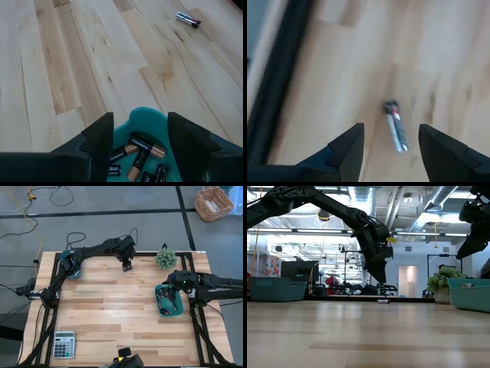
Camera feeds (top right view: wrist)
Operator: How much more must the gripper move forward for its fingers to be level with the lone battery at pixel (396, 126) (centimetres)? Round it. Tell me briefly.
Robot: 6 cm or so.
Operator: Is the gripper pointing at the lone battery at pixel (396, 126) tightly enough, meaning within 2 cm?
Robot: no
